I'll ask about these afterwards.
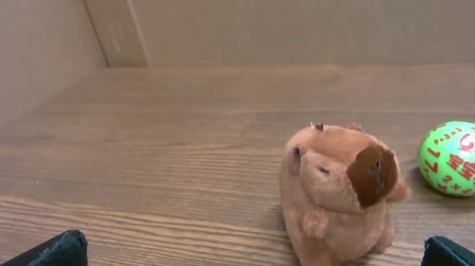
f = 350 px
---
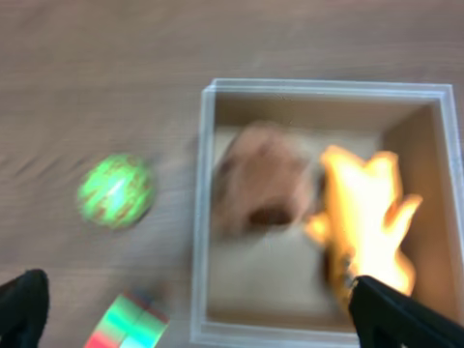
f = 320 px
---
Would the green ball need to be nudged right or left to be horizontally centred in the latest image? right
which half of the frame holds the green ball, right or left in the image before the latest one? right
